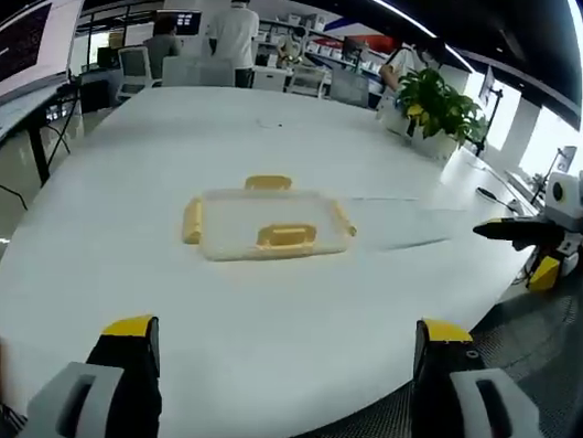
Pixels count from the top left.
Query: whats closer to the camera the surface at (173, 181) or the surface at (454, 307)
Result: The surface at (454, 307)
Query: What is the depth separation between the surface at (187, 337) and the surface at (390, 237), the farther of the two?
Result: ~156 millimetres
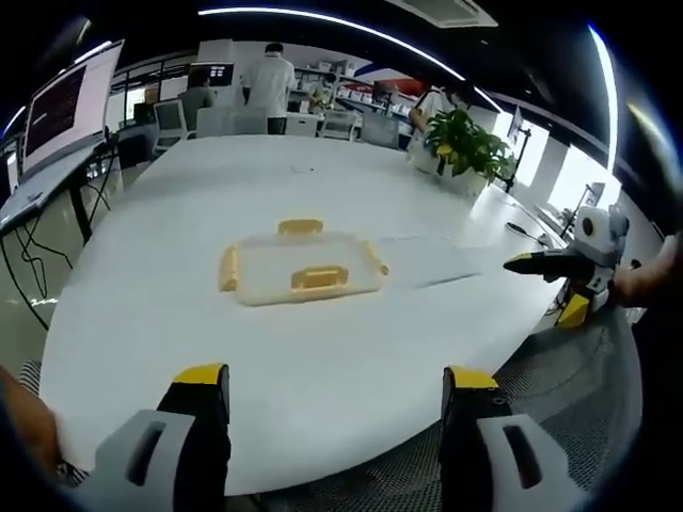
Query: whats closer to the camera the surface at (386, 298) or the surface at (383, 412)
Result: The surface at (383, 412)
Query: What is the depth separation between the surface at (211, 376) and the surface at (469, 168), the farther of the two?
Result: ~600 millimetres
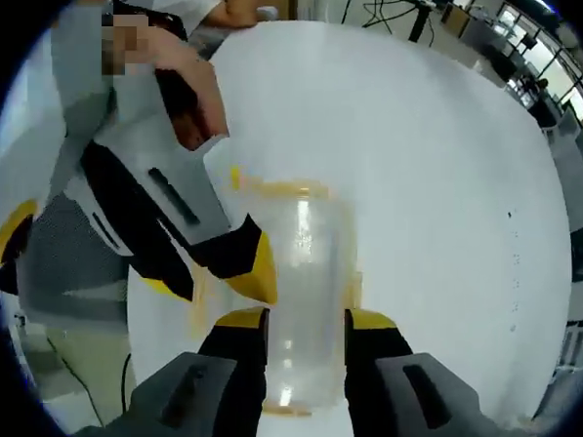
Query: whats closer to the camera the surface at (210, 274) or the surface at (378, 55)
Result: The surface at (210, 274)
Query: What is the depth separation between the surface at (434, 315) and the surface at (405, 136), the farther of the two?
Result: ~64 millimetres
